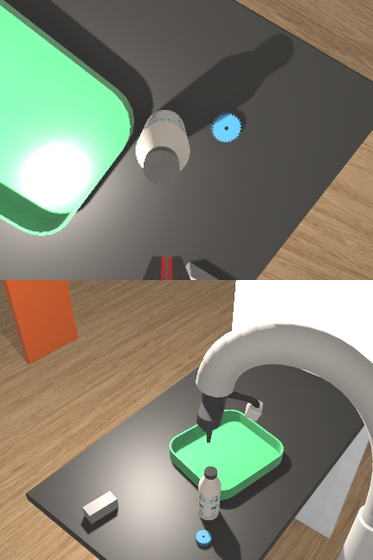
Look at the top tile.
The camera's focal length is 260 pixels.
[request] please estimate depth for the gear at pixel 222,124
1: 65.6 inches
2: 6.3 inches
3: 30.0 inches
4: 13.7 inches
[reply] 4
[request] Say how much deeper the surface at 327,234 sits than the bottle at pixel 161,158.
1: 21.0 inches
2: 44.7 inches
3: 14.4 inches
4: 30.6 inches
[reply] 2
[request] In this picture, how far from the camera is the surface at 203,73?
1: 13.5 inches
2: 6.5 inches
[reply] 1
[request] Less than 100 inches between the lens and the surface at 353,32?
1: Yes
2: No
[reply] 1
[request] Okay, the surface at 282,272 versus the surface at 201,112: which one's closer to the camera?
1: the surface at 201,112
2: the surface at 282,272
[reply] 1
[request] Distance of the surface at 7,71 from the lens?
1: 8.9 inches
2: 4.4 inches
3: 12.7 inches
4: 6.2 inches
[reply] 3
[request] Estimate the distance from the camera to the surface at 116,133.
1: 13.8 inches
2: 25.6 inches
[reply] 1
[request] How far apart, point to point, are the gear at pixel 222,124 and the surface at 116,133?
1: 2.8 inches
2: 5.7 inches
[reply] 2
